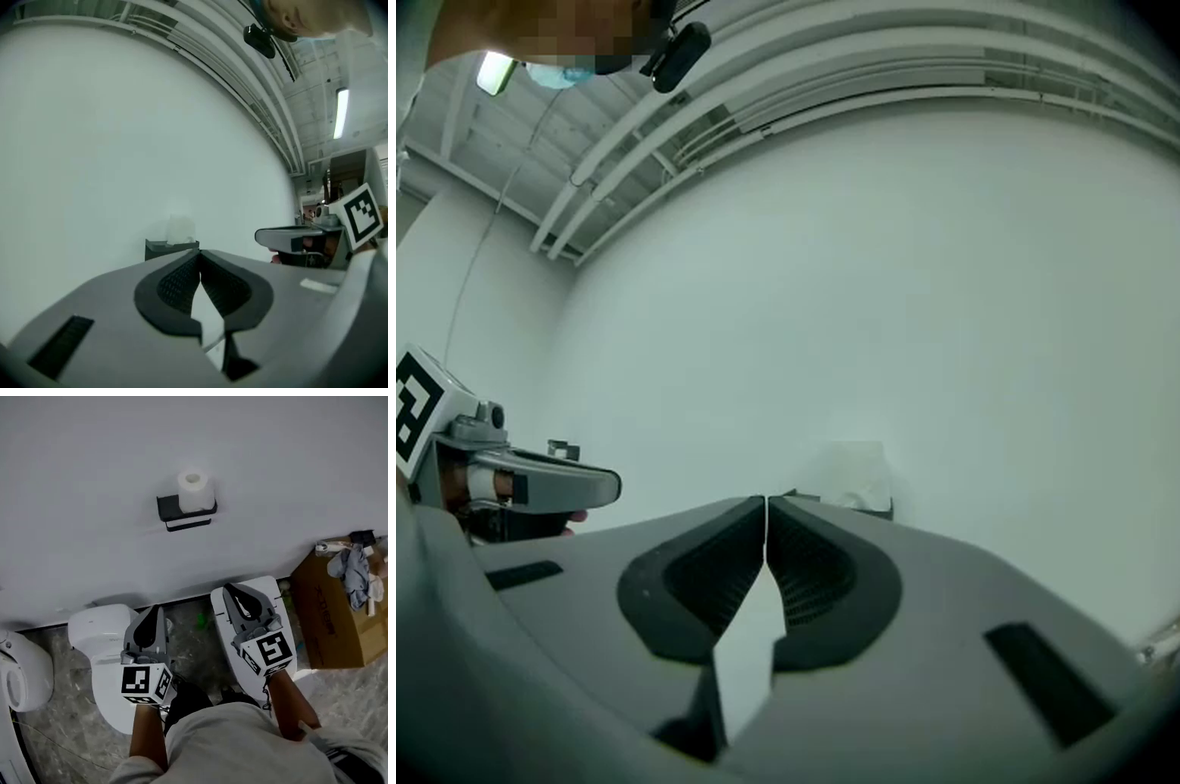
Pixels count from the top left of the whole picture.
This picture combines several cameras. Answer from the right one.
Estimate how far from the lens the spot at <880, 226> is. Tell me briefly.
Close to 50.5 centimetres.

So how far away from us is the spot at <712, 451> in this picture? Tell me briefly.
Around 52.1 centimetres.

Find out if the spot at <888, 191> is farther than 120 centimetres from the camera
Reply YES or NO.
NO

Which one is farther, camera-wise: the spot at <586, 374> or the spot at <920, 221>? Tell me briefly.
The spot at <586, 374>, by depth.

